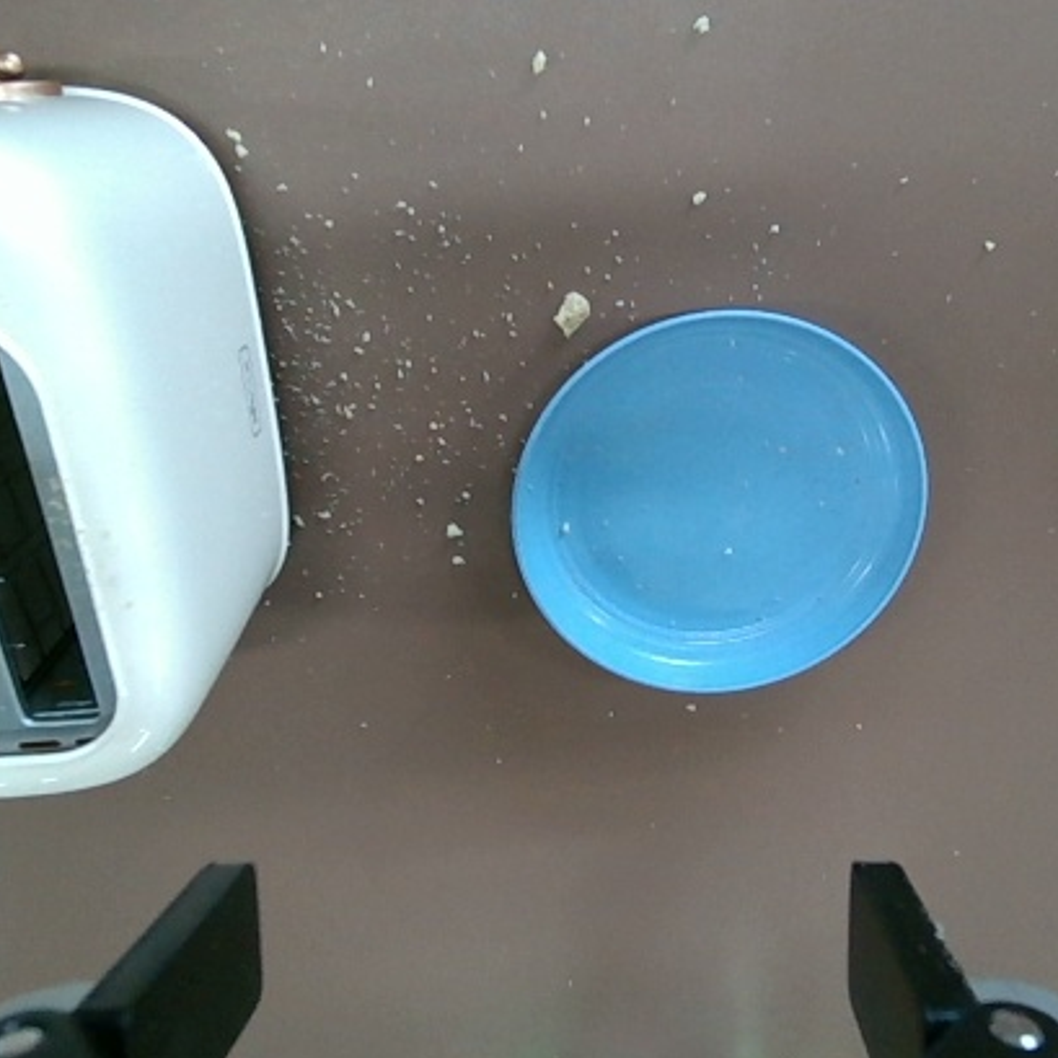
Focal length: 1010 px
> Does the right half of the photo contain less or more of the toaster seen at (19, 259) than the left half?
less
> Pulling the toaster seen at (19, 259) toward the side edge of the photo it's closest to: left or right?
left
